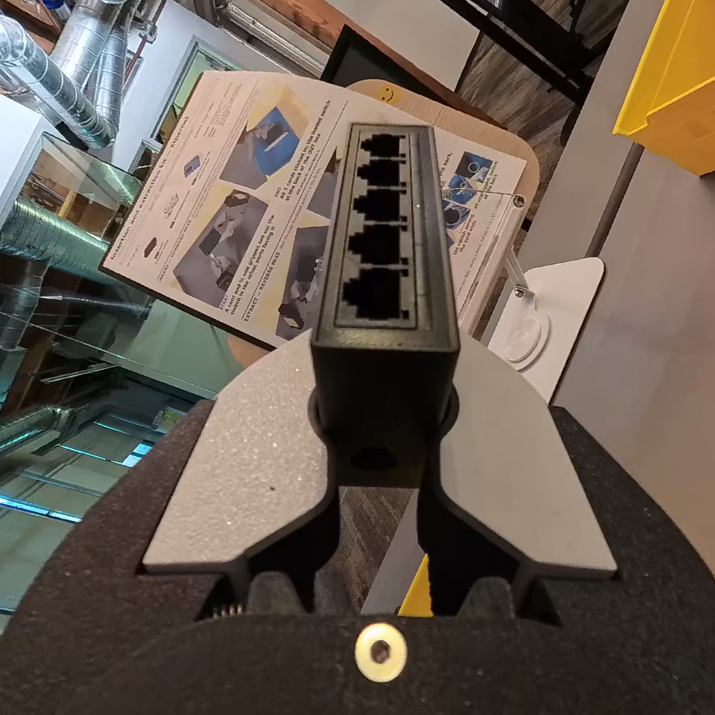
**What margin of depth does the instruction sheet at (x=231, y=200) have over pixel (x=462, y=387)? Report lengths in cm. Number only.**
37.8

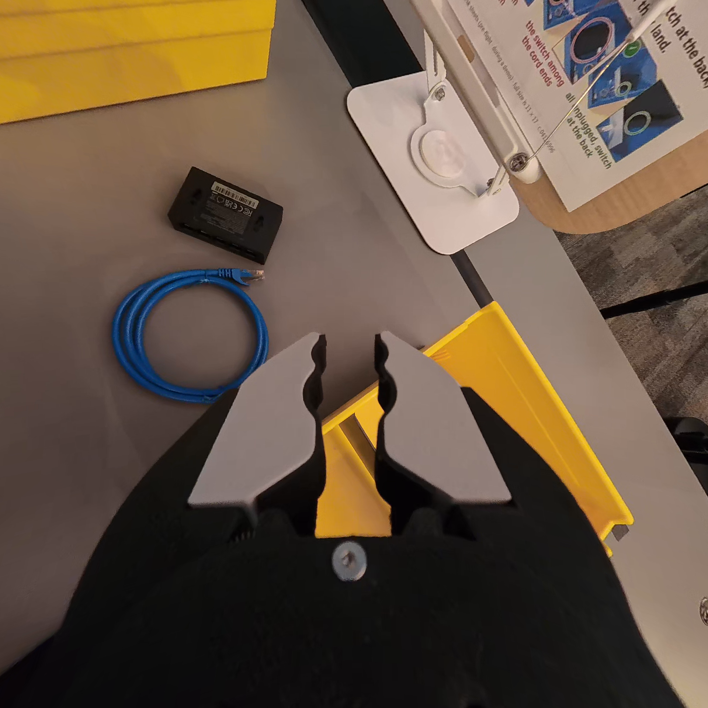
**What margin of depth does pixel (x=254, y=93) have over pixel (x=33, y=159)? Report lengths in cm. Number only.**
6.8

